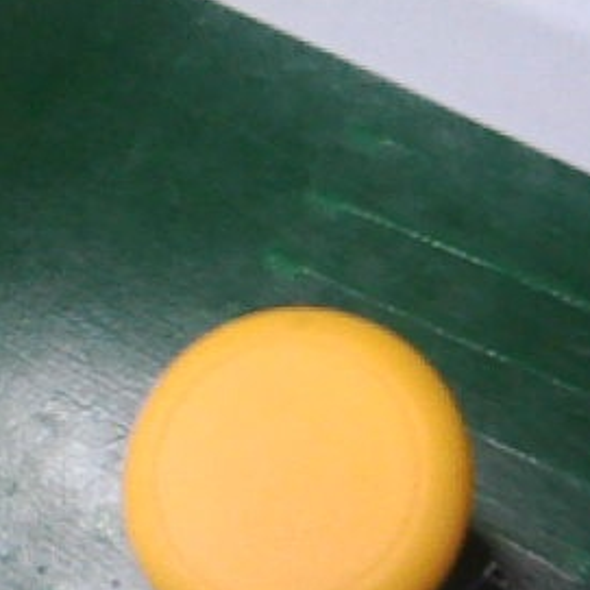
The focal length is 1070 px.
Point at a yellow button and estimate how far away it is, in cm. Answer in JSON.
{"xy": [303, 471], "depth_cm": 12.0}
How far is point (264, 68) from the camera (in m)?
0.21
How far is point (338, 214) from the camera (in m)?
0.20
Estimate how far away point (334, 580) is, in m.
0.12
